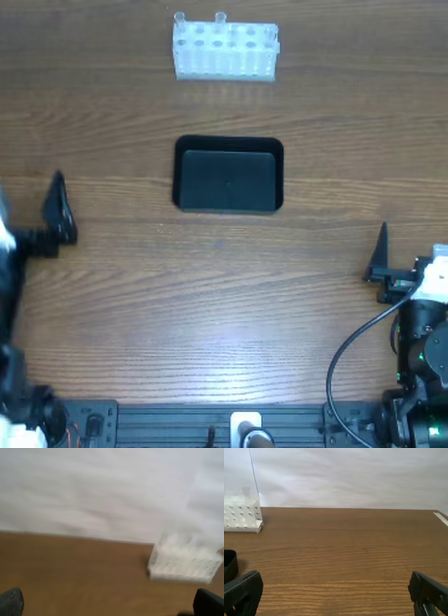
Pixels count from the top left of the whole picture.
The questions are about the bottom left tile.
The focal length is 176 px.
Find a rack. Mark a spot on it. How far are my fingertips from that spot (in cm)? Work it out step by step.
Where the fingertips would meet: at (107, 599), depth ≈ 9.6 cm
Rack: at (186, 564), depth ≈ 47.2 cm
Ahead = object depth - fingertip depth = 47.2 - 9.6 = 37.6 cm
Right of the fingertips ≈ 21.4 cm
Down from the fingertips ≈ 4.4 cm
Distance = sqrt(ahead^2 + right^2 + down^2) = sqrt(37.6^2 + 21.4^2 + 4.4^2) = 43.5 cm
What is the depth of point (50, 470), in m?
0.512
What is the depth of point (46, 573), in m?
0.469
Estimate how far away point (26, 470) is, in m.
0.512
